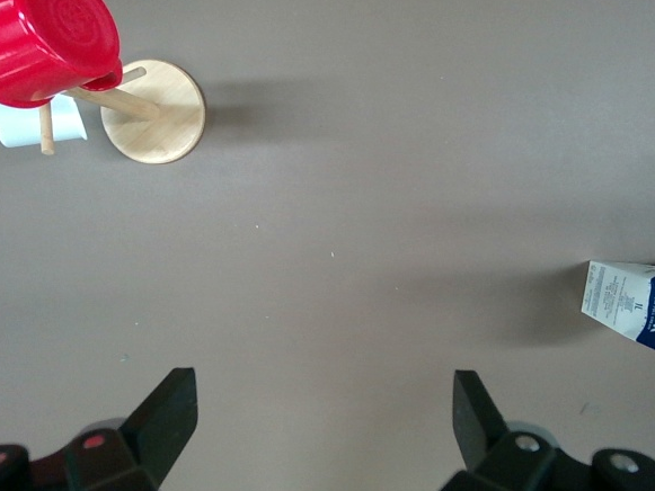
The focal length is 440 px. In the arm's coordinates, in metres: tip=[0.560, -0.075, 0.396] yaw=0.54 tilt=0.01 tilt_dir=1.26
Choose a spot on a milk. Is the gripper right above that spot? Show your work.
Milk: pixel (653, 305)
Going straight down, the gripper lands at: (341, 254)
Gap right in the picture: about 0.328 m
Gap up in the picture: about -0.048 m
Picture right, in the arm's axes = (cos(yaw), sin(yaw)) = (cos(0.54), sin(0.54)) = (0.858, 0.514)
Picture up, in the arm's axes = (-sin(yaw), cos(yaw)) = (-0.514, 0.858)
Move = gap right * picture right + gap up * picture up = 0.328 * (0.858, 0.514) + (-0.048) * (-0.514, 0.858) = (0.306, 0.127) m
New position = tip + move = (0.560, -0.075) + (0.306, 0.127) = (0.866, 0.052) m
Distance to move = sqrt(0.306^2 + 0.127^2) = 0.331 m
Lined up (within 0.02 m)? 0.331 >= 0.02, so no
